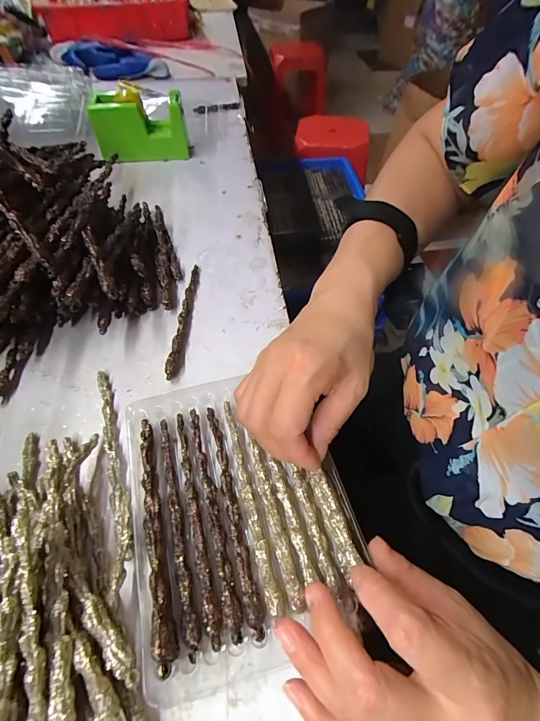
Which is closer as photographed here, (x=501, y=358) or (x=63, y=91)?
(x=501, y=358)

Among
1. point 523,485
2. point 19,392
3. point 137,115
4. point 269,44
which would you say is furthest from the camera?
point 269,44

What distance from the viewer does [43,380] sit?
1.030ft

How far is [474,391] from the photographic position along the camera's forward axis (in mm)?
238

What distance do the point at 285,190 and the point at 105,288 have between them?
948mm

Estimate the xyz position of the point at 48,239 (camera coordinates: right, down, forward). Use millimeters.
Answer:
(-193, -105, 308)

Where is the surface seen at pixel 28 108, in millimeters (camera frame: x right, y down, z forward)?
(-354, -368, 517)

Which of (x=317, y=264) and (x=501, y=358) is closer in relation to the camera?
(x=501, y=358)

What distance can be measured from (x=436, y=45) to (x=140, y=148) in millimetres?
2500

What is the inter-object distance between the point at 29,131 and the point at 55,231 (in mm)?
377

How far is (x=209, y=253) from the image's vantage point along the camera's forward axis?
1.372 ft

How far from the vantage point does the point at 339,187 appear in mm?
1112

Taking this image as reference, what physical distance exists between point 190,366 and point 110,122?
402 mm

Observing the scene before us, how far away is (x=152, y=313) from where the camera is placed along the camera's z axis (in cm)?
35.9

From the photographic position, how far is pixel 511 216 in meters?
0.203

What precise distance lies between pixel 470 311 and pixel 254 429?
154mm

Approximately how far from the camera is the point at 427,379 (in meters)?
0.277

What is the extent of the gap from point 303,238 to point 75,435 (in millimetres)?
876

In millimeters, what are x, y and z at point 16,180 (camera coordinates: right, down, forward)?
(-216, -154, 302)

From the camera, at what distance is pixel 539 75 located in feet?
0.751

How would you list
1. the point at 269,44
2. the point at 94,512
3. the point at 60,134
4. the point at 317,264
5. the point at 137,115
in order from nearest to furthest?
the point at 94,512
the point at 137,115
the point at 60,134
the point at 317,264
the point at 269,44

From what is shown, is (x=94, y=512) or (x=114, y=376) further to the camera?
(x=114, y=376)

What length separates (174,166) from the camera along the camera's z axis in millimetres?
539
